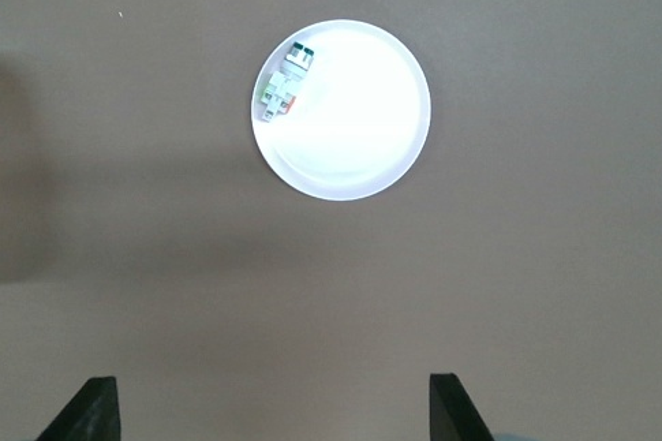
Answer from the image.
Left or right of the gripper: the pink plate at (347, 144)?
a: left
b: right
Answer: b: right
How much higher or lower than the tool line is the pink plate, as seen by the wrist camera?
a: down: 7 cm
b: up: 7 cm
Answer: b: up: 7 cm
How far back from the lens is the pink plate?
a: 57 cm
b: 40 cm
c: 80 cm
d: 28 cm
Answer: a: 57 cm
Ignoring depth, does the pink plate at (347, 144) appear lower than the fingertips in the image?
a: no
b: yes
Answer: a: no
